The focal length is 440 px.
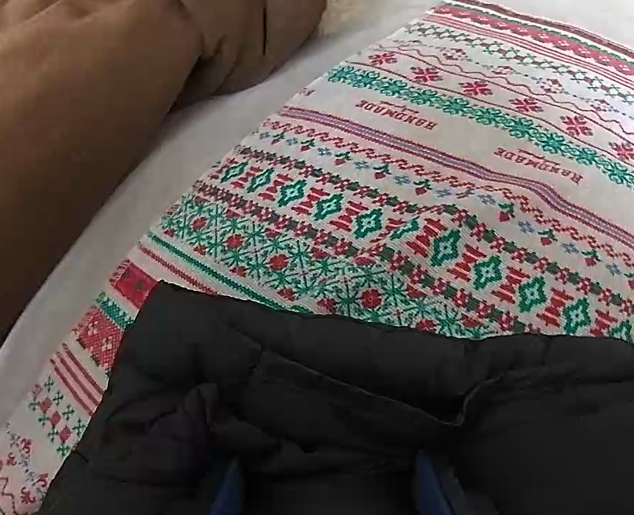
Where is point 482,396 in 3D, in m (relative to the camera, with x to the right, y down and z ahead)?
(0.043, 0.035, 0.103)

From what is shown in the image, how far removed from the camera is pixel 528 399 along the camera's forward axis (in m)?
0.103

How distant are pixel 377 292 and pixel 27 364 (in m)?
0.150

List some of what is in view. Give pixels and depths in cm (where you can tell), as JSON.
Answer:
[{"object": "puffy black quilted jacket", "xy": [542, 457]}, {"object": "red-and-green patterned knit blanket", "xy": [507, 154], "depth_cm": 17.0}]

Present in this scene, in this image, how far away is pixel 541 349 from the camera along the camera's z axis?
0.357 feet

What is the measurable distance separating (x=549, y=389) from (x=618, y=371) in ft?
0.079

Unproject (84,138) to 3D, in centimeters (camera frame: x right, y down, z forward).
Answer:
(-11.6, -6.6, 19.5)

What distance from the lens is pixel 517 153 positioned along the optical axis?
169 millimetres

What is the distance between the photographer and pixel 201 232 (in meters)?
0.173

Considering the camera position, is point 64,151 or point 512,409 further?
point 64,151

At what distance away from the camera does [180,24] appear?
204mm

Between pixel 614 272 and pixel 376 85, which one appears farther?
pixel 376 85

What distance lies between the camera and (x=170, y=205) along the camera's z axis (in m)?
0.187

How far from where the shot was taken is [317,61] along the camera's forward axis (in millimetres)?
237

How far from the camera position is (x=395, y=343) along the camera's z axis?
112mm

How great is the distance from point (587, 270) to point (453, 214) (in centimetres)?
5.3

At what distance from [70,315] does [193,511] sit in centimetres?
12.2

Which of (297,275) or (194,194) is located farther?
(194,194)
